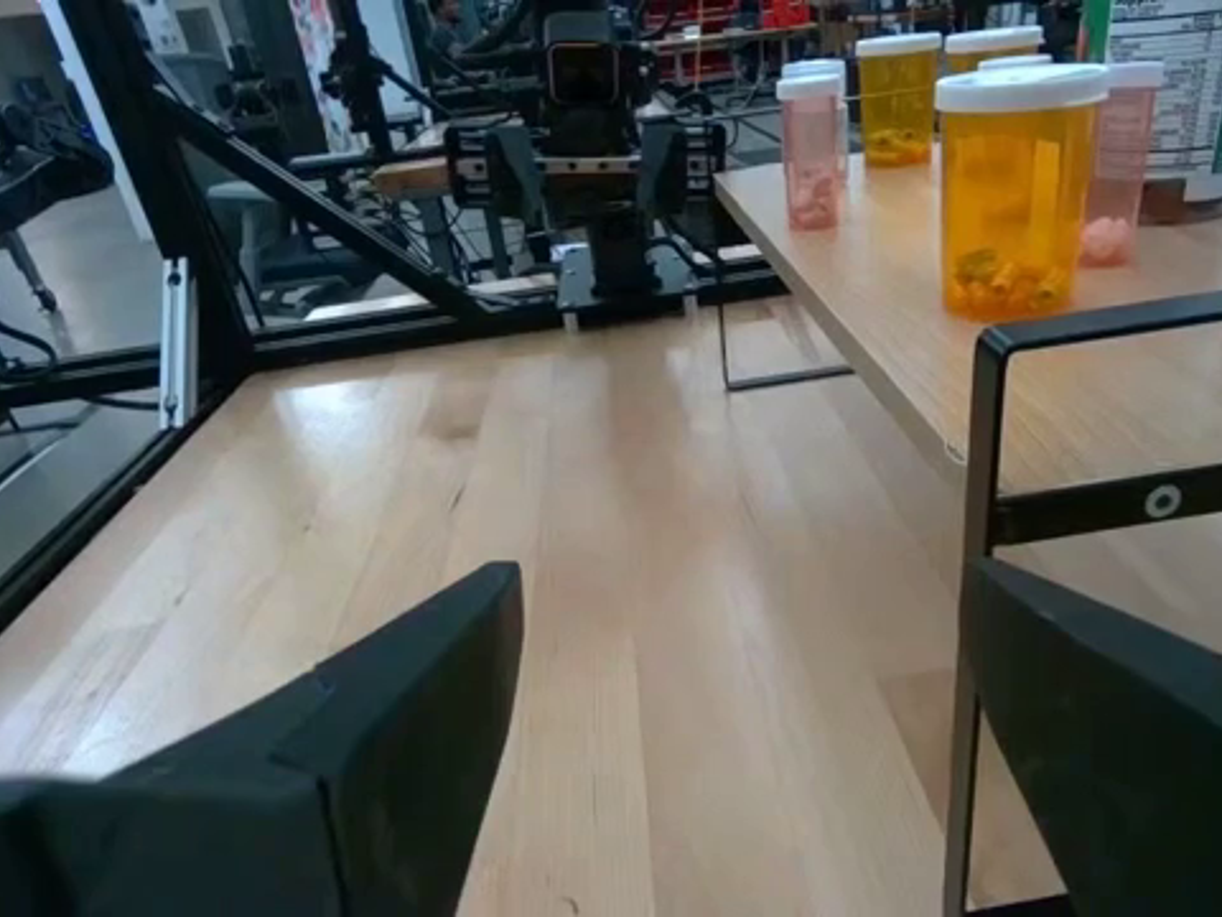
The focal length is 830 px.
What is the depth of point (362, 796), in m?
0.060
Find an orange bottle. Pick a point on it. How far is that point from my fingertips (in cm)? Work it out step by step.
Where the fingertips would meet: at (760, 600), depth ≈ 10.9 cm
Orange bottle: at (1019, 189), depth ≈ 22.4 cm
Ahead = object depth - fingertip depth = 22.4 - 10.9 = 11.5 cm
Right of the fingertips ≈ 8.2 cm
Down from the fingertips ≈ -9.2 cm
Distance = sqrt(ahead^2 + right^2 + down^2) = sqrt(11.5^2 + 8.2^2 + (-9.2)^2) = 16.9 cm
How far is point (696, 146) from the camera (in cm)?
54.1
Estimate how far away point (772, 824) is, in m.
0.270
